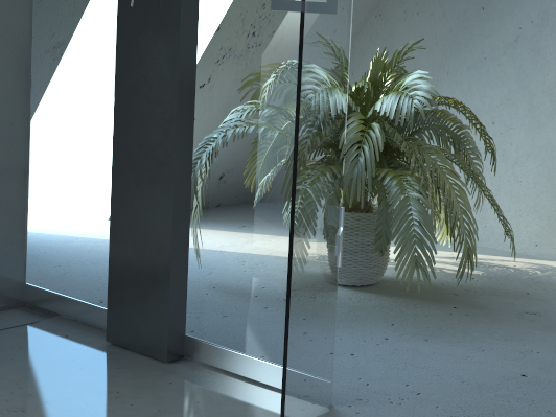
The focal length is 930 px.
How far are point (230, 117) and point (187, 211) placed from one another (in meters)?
0.28

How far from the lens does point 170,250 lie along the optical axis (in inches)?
95.3

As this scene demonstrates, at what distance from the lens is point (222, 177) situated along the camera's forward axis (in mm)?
2362

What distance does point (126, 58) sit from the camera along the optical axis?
2.48m

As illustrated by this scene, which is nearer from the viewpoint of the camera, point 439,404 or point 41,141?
point 439,404

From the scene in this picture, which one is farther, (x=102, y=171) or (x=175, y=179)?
(x=102, y=171)

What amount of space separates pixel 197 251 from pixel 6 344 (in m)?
0.60

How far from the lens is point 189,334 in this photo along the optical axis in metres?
2.49

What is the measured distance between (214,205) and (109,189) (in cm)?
42

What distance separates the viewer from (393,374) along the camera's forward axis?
2415mm

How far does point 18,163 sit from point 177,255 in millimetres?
751

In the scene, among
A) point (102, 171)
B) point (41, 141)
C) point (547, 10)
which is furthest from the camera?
point (547, 10)

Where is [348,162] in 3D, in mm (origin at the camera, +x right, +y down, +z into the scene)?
(222, -145, 2916)

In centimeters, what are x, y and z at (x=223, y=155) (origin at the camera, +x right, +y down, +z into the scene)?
(-14, -13, 235)

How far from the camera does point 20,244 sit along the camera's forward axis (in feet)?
9.70

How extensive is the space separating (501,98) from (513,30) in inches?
12.0

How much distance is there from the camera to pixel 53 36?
2.79m

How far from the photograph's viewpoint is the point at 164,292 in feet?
8.04

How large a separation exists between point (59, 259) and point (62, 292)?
10 cm

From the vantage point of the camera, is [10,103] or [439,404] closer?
[439,404]

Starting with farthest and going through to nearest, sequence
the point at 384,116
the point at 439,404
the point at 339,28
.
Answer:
the point at 384,116 > the point at 439,404 > the point at 339,28

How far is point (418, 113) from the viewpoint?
3357 millimetres

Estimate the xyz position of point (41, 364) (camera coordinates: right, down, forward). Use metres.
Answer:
(-0.59, 0.39, 2.45)
